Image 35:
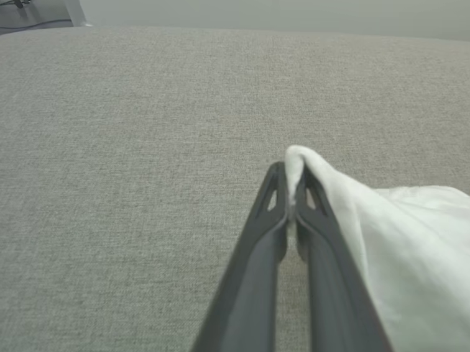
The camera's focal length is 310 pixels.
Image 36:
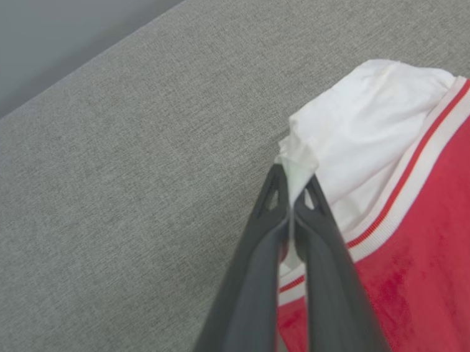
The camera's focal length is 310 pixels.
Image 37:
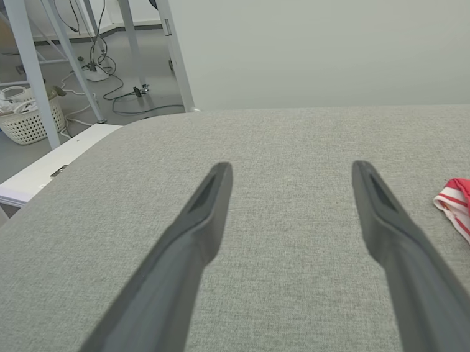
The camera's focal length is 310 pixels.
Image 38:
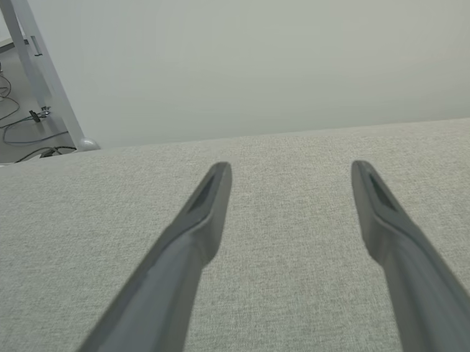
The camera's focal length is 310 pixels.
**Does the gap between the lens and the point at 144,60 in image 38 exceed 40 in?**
Nope.

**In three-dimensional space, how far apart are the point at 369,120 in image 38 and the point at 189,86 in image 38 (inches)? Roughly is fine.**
Just about 15 in.

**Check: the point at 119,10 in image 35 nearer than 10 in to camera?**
Nope.

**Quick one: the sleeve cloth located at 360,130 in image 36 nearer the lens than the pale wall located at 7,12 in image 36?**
Yep.

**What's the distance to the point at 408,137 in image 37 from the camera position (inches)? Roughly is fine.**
13 in from the camera.

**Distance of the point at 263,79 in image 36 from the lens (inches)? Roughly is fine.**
7 in.

